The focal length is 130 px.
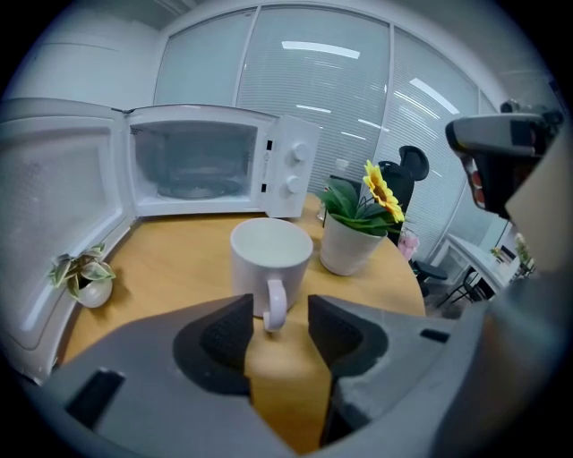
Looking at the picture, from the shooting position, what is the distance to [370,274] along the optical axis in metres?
0.242

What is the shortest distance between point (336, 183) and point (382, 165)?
2.310 feet

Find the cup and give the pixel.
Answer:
(270,255)

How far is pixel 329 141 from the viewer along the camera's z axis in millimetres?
829

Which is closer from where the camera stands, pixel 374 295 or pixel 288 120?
pixel 374 295

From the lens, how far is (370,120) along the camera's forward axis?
0.698 meters

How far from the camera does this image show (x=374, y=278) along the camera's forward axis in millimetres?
232

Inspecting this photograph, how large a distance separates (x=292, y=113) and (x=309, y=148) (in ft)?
2.617

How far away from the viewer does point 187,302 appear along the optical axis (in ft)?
0.450

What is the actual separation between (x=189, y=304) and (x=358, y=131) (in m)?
1.179

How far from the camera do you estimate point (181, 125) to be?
209 mm

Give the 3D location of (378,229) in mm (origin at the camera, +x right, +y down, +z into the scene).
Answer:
(122, 0, 158)

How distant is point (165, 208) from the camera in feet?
0.821

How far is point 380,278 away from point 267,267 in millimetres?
258

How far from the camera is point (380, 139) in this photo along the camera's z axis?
72.9 centimetres

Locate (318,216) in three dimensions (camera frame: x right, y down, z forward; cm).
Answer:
(11.3, -4.2, 45.4)

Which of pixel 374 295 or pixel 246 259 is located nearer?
pixel 246 259

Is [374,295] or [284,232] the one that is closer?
[284,232]
